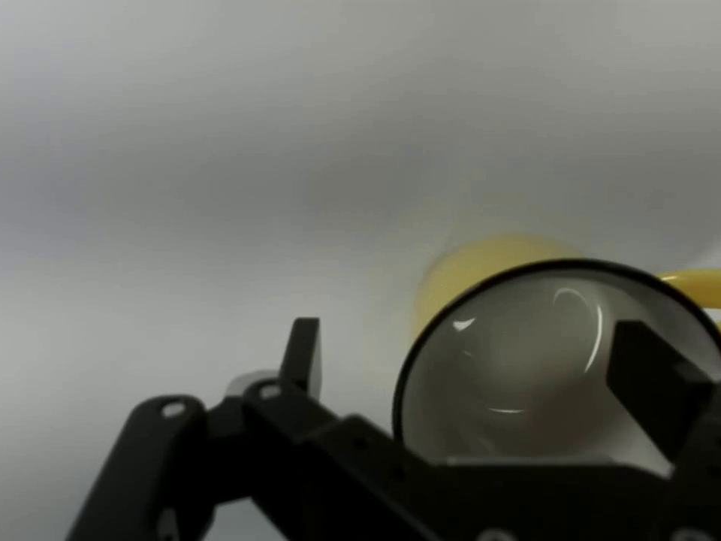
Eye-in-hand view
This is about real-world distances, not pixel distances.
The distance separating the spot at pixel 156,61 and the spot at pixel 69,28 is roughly 3.8 cm.
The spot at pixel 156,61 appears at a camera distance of 23.0 cm.
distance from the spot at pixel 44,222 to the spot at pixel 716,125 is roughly 28.9 cm
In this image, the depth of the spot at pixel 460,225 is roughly 23.6 cm.
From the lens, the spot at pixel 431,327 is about 16.4 cm away.
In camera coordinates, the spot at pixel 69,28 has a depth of 23.0 cm.
